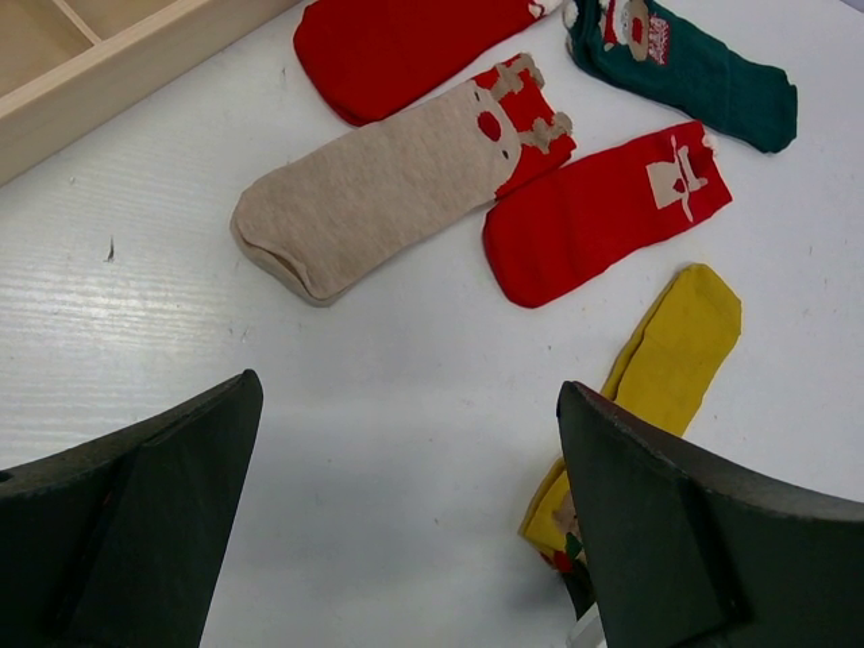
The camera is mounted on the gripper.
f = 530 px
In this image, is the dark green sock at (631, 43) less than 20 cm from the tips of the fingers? No
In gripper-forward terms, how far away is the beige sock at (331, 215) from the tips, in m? About 0.166 m
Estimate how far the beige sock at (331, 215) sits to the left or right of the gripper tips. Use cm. Left by 5.4 cm
